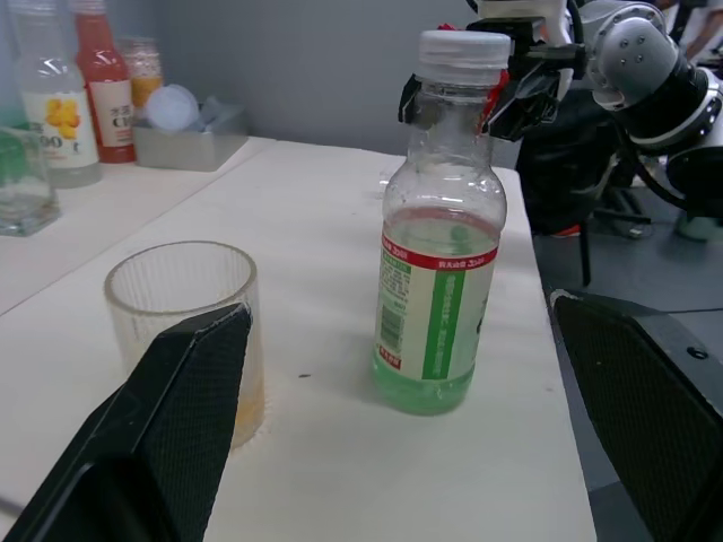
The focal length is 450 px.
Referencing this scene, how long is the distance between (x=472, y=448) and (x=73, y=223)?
429 mm

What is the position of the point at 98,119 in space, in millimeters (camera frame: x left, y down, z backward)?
(336, -195, -563)

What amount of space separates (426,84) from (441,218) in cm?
6.0

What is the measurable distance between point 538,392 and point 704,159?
20.3 cm

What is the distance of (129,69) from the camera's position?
0.58m

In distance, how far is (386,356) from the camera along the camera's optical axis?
0.824 feet

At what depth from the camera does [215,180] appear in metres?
0.57

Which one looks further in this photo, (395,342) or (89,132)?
(89,132)

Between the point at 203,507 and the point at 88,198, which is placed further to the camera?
the point at 88,198

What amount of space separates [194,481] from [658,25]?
36.0cm

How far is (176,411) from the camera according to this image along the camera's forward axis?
0.210 ft

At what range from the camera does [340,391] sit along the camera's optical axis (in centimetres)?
27.5

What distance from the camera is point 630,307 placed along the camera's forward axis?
0.265 ft

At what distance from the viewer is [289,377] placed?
284mm

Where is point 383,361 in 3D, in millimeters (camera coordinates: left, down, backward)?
(-12, 52, -256)

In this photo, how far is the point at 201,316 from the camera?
8.9cm
